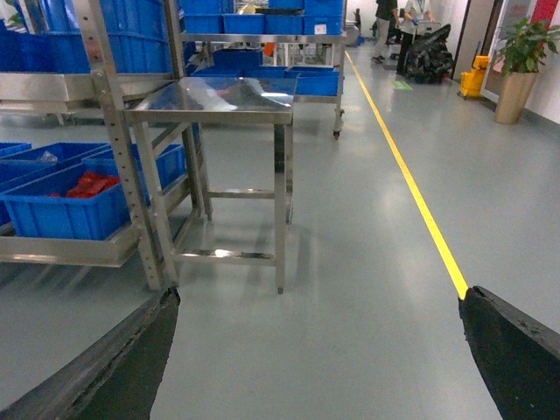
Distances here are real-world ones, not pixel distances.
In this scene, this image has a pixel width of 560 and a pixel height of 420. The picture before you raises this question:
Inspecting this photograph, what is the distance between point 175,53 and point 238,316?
118.3 centimetres

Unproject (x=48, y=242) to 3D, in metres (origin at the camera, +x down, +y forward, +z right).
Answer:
(0.086, 1.209, -0.819)

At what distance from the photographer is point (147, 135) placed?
1.185 metres

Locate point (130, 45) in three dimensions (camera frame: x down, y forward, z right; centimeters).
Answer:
(-64.0, 129.2, -57.3)

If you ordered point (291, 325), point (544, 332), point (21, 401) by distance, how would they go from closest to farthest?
point (21, 401), point (544, 332), point (291, 325)

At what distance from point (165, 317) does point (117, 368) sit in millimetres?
21

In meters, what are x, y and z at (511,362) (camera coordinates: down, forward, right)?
(0.034, 0.081, 0.052)

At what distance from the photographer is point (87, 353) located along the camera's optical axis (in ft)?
0.232

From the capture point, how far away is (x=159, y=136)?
1.343 metres

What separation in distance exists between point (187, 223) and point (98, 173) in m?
0.488

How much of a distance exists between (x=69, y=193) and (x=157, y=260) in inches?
18.36

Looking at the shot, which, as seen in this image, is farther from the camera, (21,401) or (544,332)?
(544,332)

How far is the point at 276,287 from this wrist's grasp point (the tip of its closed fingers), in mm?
1417

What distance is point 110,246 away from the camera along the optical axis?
1205 millimetres

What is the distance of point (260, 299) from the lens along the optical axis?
4.828 feet

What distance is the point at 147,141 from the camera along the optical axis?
118.9cm

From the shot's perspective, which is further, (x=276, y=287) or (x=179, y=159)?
(x=179, y=159)

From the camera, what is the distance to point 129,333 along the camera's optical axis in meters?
0.077

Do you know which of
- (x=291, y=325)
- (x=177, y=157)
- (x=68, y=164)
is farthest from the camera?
(x=177, y=157)

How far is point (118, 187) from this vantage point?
1.306m

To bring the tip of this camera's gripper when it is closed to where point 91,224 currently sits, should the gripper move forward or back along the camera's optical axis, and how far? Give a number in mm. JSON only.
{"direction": "forward", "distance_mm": 1094}

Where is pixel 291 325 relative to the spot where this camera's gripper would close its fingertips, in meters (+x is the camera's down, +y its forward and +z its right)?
(0.390, 1.252, 0.014)

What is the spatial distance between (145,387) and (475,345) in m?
0.084

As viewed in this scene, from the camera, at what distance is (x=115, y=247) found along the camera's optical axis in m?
1.214

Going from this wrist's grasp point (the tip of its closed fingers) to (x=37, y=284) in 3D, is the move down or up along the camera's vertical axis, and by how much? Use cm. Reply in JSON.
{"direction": "down", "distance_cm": 27.3}

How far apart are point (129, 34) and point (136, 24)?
0.076 m

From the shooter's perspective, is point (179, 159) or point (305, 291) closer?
point (305, 291)
